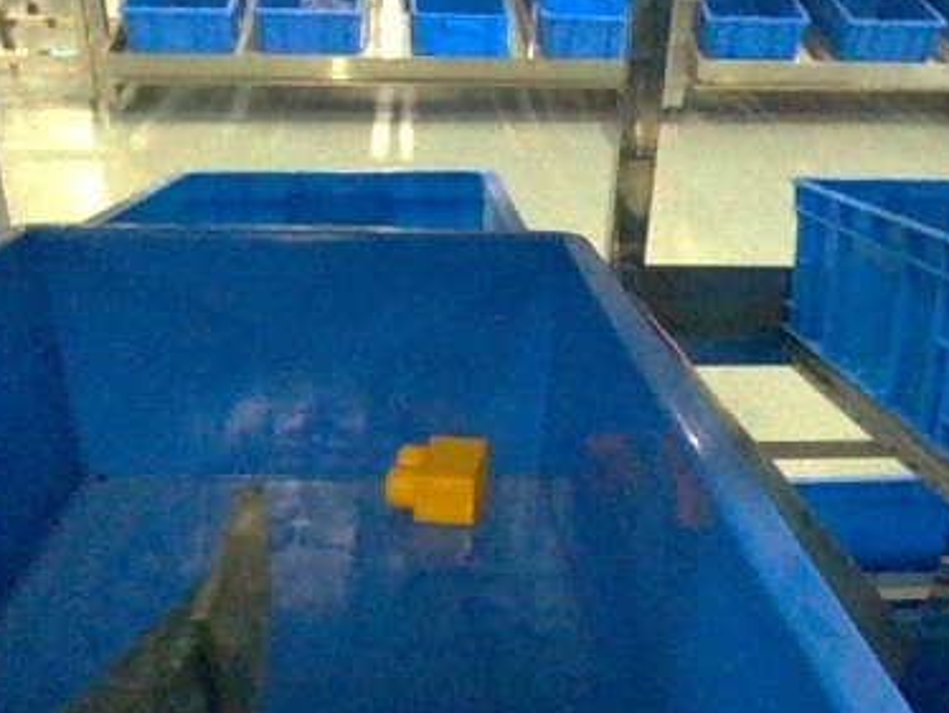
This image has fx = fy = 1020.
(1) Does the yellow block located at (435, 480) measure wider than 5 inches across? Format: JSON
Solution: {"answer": false}
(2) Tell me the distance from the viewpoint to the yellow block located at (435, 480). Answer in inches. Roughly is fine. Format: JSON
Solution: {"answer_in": 25}
